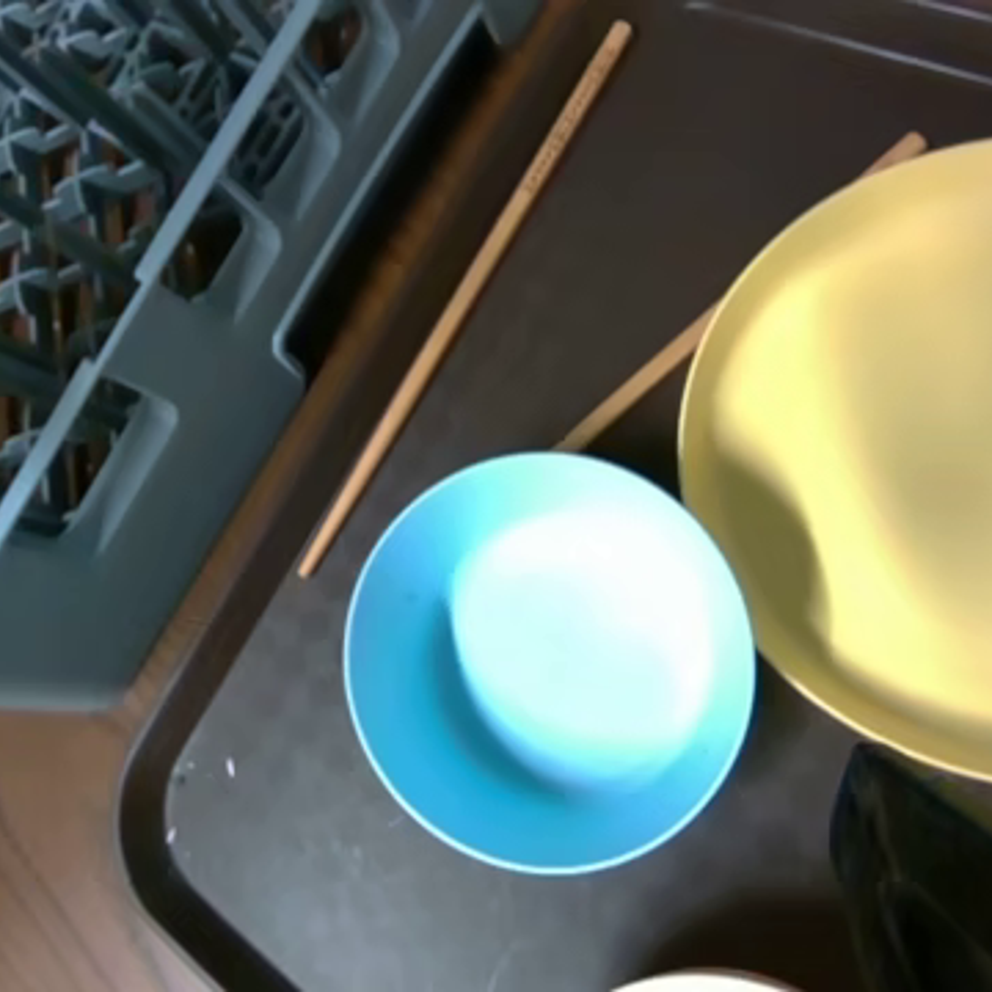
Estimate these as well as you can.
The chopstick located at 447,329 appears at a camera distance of 33.4 cm.
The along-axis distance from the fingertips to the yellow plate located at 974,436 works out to 17.8 cm.
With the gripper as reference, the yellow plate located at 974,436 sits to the right.
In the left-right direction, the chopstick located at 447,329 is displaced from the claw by 2.3 cm to the right.
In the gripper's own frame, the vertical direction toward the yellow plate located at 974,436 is down.
